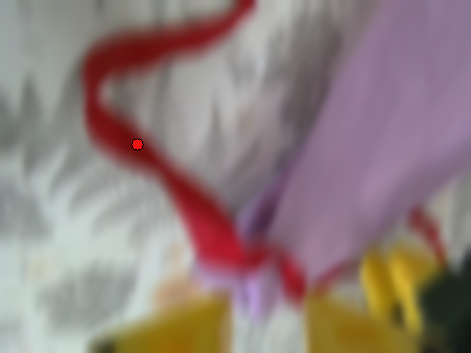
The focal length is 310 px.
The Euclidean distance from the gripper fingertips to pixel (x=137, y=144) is 108 millimetres.
